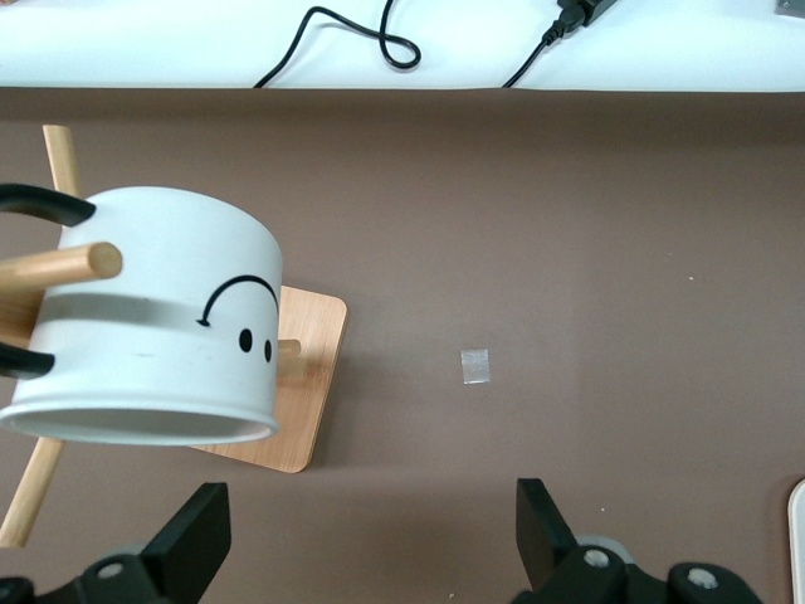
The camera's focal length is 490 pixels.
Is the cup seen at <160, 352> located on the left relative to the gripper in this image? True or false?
true

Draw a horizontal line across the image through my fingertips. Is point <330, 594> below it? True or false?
true

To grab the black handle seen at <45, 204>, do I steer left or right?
left

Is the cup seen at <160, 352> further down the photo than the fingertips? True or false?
false

